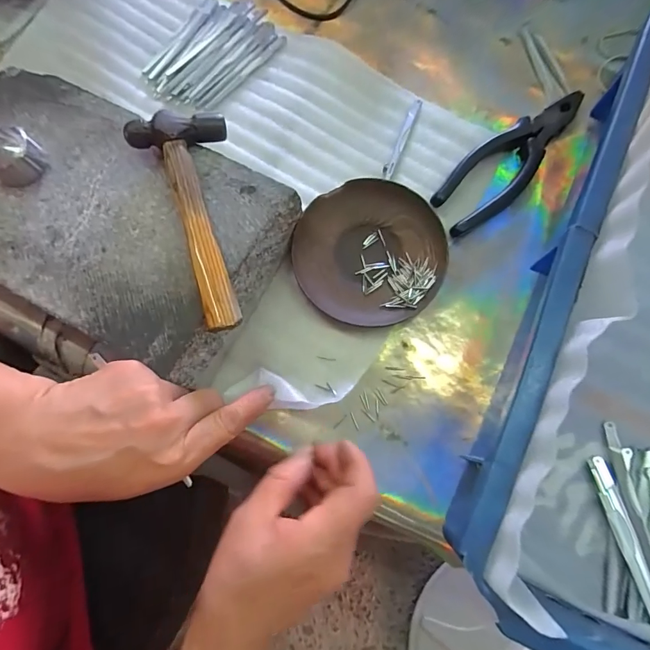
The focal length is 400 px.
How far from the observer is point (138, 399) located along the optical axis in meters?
0.216

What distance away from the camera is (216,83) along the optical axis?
360mm

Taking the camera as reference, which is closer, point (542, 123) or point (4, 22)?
point (542, 123)

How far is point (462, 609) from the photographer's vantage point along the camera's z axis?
2.304 feet

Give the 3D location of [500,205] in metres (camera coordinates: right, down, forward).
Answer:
(0.142, -0.097, 0.322)

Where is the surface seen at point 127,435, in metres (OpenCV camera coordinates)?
(-0.104, 0.058, 0.210)

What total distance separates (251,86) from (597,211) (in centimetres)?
29.7

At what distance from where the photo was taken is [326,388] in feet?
0.954

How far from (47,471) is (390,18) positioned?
0.455 m

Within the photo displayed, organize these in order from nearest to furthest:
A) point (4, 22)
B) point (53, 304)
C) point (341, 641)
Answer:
point (53, 304), point (4, 22), point (341, 641)

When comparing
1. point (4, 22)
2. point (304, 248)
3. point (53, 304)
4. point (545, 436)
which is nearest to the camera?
point (545, 436)

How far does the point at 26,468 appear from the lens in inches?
7.96

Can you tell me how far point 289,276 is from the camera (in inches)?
12.55

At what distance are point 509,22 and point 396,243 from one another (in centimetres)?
25.5

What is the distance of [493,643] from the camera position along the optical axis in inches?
25.88

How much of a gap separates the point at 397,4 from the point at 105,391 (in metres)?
0.424

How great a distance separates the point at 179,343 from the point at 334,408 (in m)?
0.117

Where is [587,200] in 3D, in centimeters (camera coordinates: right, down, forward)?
(15.6, -7.4, 23.8)

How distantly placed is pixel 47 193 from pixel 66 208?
2.0cm

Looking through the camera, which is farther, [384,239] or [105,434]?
[384,239]

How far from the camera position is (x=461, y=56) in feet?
1.196

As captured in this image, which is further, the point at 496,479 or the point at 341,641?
the point at 341,641

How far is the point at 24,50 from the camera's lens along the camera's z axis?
378mm
